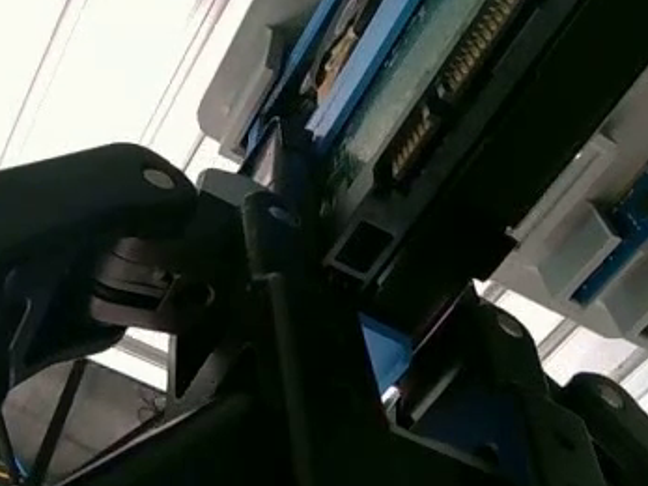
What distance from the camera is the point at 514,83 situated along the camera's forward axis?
98mm

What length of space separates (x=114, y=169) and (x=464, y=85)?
50 millimetres

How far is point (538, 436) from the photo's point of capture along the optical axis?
9.3cm

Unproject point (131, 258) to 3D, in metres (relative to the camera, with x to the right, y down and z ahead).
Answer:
(-0.027, 0.002, 0.102)

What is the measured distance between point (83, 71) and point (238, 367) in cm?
20.6

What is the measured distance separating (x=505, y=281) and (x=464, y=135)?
0.699 feet

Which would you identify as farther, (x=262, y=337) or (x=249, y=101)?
(x=249, y=101)

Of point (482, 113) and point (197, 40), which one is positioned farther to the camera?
point (197, 40)

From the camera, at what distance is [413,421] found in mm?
123

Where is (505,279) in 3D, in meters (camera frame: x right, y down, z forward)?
(0.074, 0.015, 0.306)

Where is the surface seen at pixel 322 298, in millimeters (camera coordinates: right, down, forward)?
(0, 7, 97)

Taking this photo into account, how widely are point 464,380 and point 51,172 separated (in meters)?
0.068

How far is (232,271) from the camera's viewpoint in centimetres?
11.0

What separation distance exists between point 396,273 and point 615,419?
4.0 cm

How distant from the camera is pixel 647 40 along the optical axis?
3.73 inches

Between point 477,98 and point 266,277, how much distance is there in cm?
3.8

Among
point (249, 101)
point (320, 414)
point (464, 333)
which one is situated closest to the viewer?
point (320, 414)

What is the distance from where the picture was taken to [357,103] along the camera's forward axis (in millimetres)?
139

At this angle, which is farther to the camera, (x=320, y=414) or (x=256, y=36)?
(x=256, y=36)

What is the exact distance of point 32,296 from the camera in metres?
0.091

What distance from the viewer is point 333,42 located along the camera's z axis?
0.182 meters

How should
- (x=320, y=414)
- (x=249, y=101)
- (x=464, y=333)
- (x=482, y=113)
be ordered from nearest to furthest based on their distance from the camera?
(x=320, y=414), (x=482, y=113), (x=464, y=333), (x=249, y=101)

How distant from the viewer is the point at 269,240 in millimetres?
108
